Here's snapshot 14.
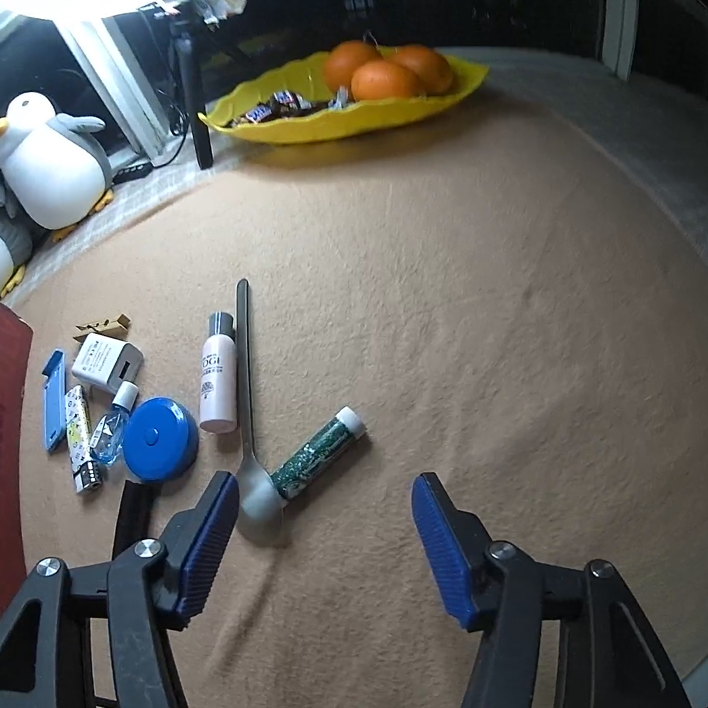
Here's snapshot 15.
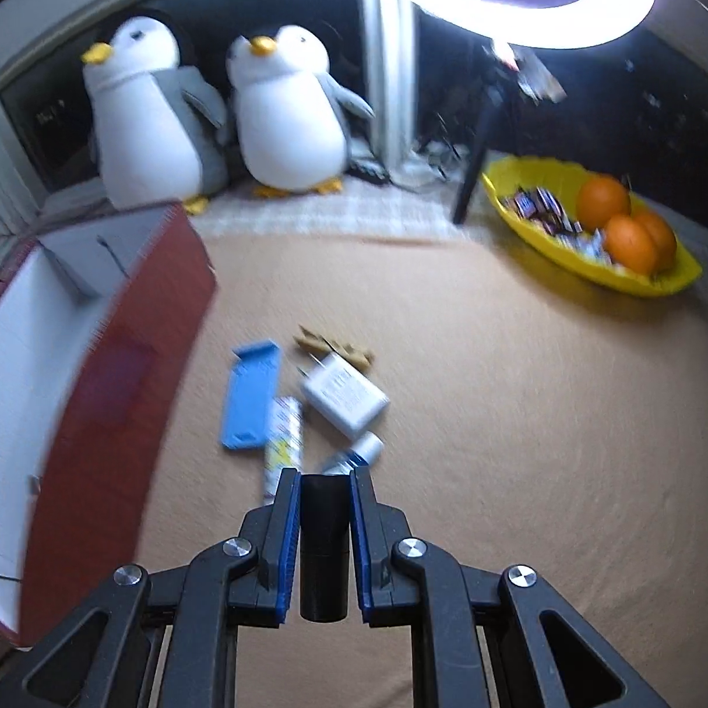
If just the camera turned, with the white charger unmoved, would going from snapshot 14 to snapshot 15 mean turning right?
No
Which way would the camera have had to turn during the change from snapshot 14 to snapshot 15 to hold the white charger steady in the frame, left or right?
Right
